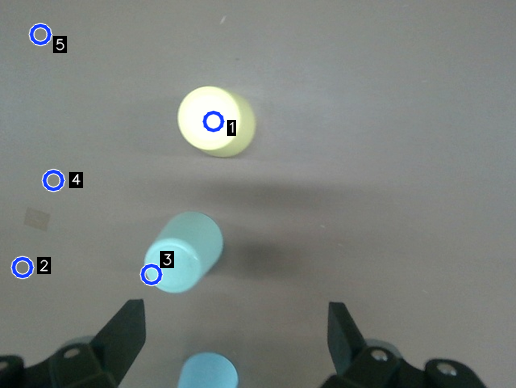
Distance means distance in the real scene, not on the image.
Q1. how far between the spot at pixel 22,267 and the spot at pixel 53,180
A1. approx. 12.3 cm

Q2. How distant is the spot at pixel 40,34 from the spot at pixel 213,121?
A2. approx. 24.9 cm

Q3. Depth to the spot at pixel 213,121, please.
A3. approx. 27.7 cm

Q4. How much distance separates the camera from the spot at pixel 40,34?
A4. approx. 34.9 cm

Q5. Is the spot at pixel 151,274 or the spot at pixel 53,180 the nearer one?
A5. the spot at pixel 151,274

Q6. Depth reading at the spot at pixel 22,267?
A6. approx. 39.5 cm

